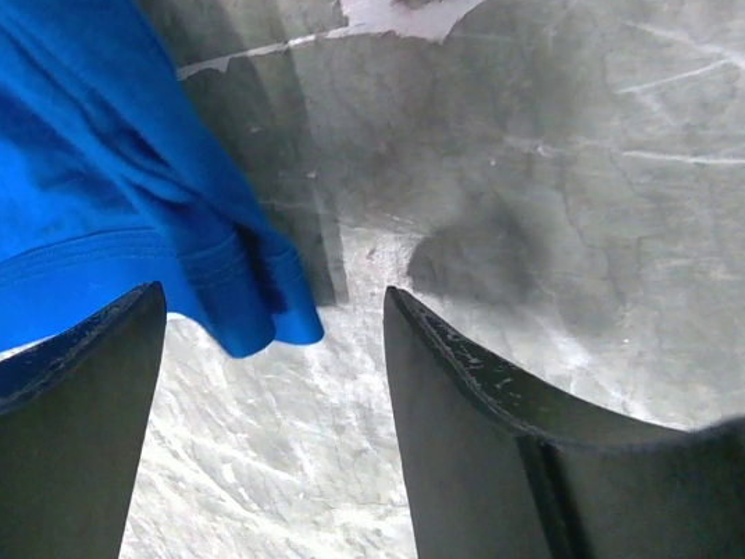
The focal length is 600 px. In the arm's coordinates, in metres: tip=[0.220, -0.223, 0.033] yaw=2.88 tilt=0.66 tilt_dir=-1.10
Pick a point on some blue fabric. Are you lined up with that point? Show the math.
Blue fabric: pixel (71, 196)
Where the gripper would land, going straight down: (299, 275)
Error right in the image ≈ -0.075 m
Error up in the image ≈ 0.011 m
Image right, in the arm's axes = (cos(yaw), sin(yaw)) = (cos(2.88), sin(2.88)) = (-0.966, 0.259)
Image up, in the arm's axes = (-sin(yaw), cos(yaw)) = (-0.259, -0.966)
Move = error right · image right + error up · image up = -0.075 · (-0.966, 0.259) + 0.011 · (-0.259, -0.966) = (0.070, -0.030) m
New position = tip + move = (0.220, -0.223) + (0.070, -0.030) = (0.290, -0.253) m
Distance to move = √(0.070² + (-0.030)²) = 0.076 m
Lined up (within 0.02 m)? 0.076 ≥ 0.02, so no
